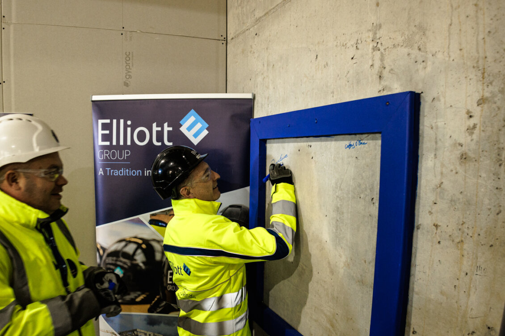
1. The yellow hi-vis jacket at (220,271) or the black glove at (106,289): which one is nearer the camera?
the black glove
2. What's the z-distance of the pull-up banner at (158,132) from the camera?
about 1.76 meters
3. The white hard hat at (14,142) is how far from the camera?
about 1.09 meters
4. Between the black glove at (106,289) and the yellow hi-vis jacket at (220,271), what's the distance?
about 0.40 meters
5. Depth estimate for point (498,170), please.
about 0.82 meters
